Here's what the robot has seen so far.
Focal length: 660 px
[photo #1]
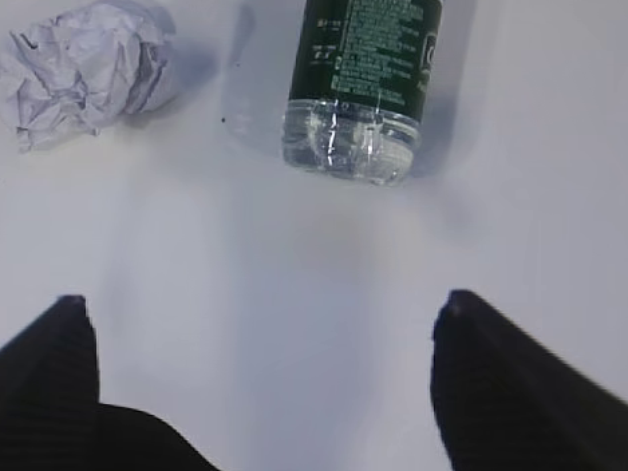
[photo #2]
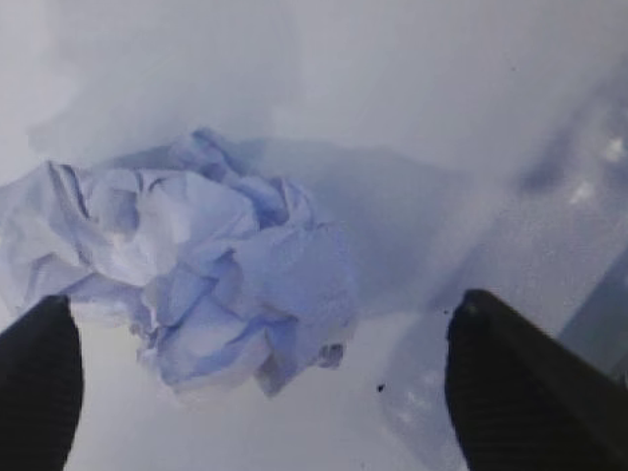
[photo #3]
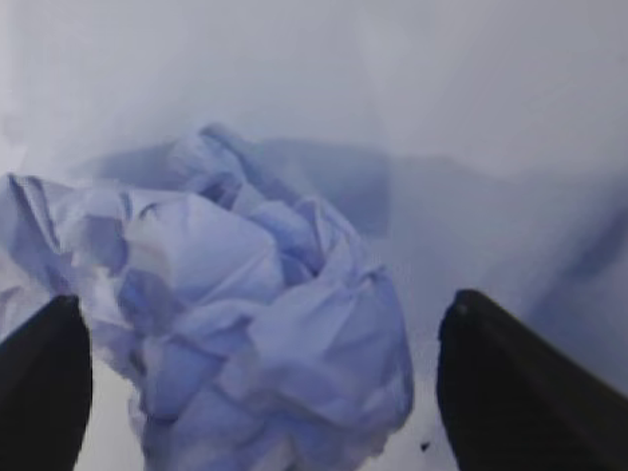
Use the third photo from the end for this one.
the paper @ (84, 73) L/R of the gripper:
left
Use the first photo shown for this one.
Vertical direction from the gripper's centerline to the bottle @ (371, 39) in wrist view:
up
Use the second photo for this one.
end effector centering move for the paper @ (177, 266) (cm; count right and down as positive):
[-1.7, 0.0]
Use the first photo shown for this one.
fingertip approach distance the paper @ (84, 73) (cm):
18.4
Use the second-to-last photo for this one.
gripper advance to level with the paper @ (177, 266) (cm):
1.6
